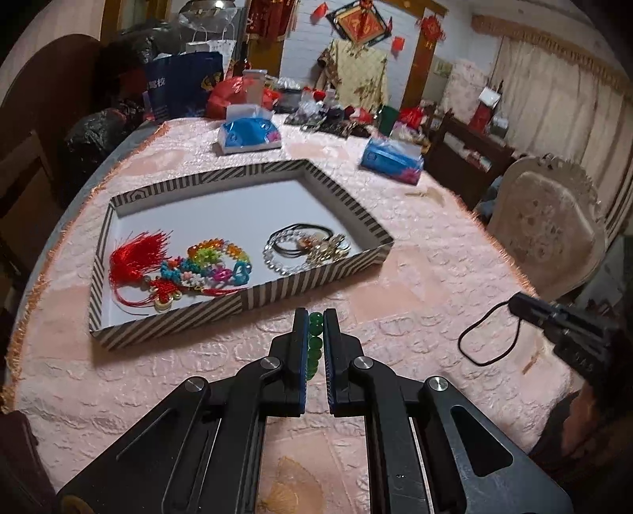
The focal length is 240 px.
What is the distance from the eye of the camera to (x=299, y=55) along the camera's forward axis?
6.640 feet

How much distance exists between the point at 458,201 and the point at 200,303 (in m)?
0.541

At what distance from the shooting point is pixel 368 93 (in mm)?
2517

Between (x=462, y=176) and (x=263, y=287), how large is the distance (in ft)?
3.197

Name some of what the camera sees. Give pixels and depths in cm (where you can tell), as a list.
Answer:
- clear bead bracelet [283,253]
- red tassel knot [137,263]: 23.0 cm

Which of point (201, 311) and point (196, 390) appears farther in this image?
point (201, 311)

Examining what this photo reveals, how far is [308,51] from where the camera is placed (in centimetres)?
201.4

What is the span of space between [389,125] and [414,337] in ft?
7.143

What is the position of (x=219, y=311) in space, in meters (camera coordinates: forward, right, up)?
(0.200, -0.081, -0.046)

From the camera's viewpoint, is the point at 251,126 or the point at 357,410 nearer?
the point at 357,410

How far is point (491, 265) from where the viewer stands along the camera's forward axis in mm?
337

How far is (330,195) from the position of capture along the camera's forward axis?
360 mm

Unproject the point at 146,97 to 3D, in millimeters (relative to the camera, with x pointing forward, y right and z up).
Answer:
(678, -703, 681)

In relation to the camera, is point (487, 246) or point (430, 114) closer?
point (487, 246)

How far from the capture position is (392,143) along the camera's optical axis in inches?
18.62

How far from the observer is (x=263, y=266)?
0.865 feet

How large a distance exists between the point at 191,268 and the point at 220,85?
71.3cm

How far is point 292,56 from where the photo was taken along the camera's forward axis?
79.46 inches
